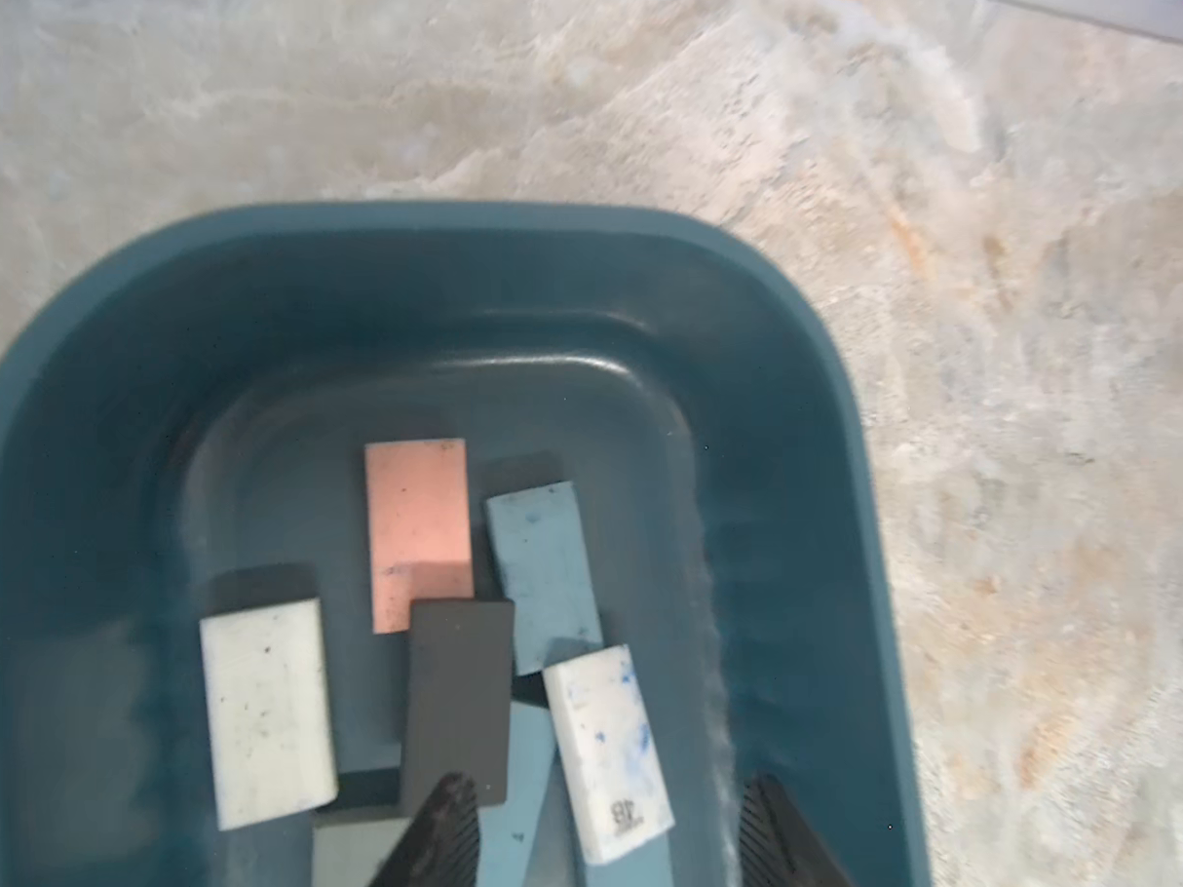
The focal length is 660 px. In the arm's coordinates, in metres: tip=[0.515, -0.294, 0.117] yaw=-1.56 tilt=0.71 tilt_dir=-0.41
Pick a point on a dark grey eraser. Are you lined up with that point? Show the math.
Dark grey eraser: at (456, 704)
Where the gripper would land if lowered straight down: (519, 697)
Error right in the picture ≈ -0.015 m
Error up in the picture ≈ 0.000 m
Picture right, in the arm's axes = (cos(yaw), sin(yaw)) = (cos(-1.56), sin(-1.56)) = (0.011, -1.000)
Picture up, in the arm's axes = (-sin(yaw), cos(yaw)) = (1.000, 0.011)
Move = error right × picture right + error up × picture up = -0.015 × (0.011, -1.000) + 0.000 × (1.000, 0.011) = (0.000, 0.015) m
New position = tip + move = (0.515, -0.294) + (0.000, 0.015) = (0.515, -0.279) m
Distance to move = √(0.000² + 0.015²) = 0.015 m
Lined up (within 0.02 m)? 0.015 < 0.02, so yes
